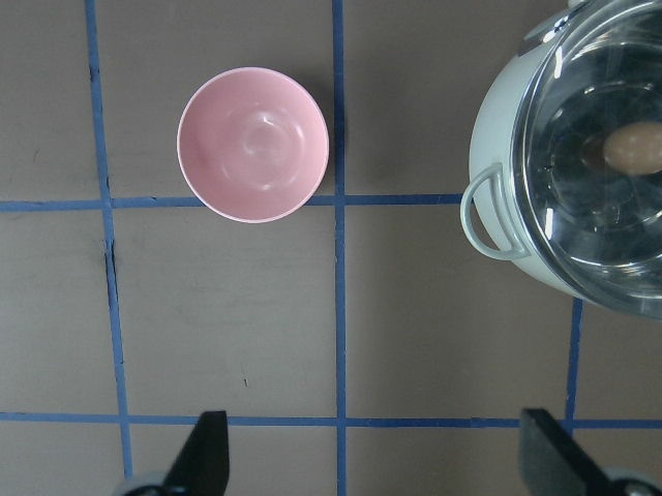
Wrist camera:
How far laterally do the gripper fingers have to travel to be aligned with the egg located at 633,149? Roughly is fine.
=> Looks like 9 inches to the right.
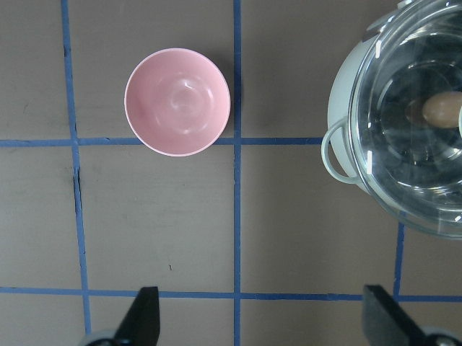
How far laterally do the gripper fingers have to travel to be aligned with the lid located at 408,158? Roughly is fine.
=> Looks like 8 inches to the right.
